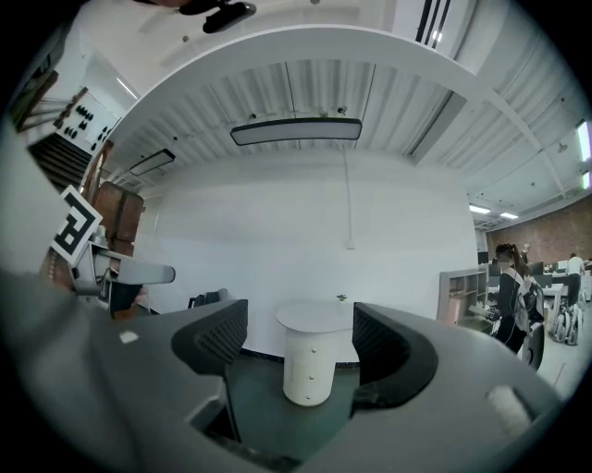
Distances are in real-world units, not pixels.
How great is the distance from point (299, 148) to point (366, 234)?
4.420ft

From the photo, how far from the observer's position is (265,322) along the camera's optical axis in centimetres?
126.4

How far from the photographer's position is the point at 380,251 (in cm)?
126.8

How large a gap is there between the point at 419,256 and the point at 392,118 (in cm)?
147.0

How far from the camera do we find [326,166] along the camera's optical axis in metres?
1.540

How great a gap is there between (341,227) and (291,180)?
0.779 m

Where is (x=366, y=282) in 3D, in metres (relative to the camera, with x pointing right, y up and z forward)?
(0.655, -0.465, 1.226)

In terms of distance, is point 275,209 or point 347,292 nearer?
point 347,292

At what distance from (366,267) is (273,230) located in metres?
1.014

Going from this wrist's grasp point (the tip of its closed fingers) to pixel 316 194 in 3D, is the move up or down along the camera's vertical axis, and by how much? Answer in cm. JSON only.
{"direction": "up", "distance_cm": 48.4}

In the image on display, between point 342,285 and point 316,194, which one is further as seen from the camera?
point 316,194

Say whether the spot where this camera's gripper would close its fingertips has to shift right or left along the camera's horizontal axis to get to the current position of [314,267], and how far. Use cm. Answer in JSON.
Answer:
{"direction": "right", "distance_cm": 16.5}

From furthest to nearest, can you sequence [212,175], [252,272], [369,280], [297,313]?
[212,175], [252,272], [369,280], [297,313]

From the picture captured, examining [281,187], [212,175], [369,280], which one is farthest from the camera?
[212,175]

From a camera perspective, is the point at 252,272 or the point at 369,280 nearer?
the point at 369,280

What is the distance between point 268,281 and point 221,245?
2.321 ft

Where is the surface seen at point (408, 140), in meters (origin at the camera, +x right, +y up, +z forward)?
(1.325, 1.128, 1.237)

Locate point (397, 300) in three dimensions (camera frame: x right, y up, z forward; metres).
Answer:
(0.981, -0.665, 1.142)

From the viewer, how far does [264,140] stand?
1141 mm

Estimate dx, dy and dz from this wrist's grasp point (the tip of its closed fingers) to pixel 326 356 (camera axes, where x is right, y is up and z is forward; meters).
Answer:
(0.187, -0.726, 0.605)

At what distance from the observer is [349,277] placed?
4.132ft

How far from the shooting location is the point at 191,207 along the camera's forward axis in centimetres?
169.8

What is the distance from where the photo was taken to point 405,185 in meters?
1.372

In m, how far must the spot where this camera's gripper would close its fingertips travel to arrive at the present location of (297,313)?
0.983

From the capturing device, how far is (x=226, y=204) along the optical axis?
5.280 feet

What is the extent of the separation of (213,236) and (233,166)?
0.991 m

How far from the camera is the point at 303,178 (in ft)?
5.057
